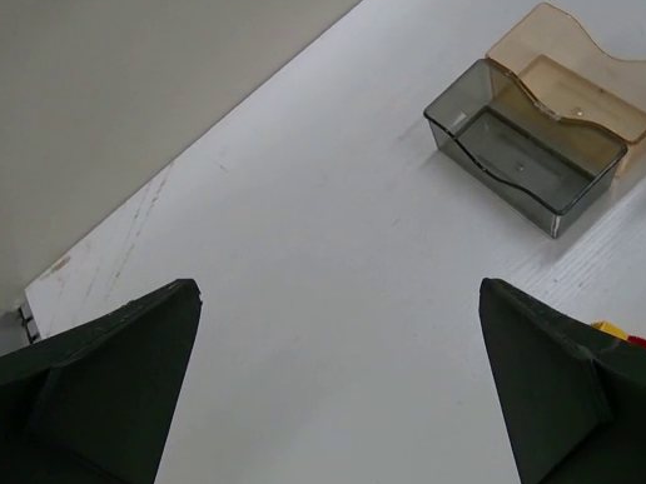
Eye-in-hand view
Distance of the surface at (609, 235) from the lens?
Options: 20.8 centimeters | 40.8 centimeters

40.8 centimeters

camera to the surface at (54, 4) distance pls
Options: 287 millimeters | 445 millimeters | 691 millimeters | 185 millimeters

445 millimeters

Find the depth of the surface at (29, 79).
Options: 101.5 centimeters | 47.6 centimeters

47.6 centimeters

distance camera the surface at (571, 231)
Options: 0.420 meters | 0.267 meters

0.420 meters

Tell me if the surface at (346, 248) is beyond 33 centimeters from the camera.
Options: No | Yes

Yes

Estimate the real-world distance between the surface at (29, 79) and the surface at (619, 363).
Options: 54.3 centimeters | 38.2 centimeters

54.3 centimeters

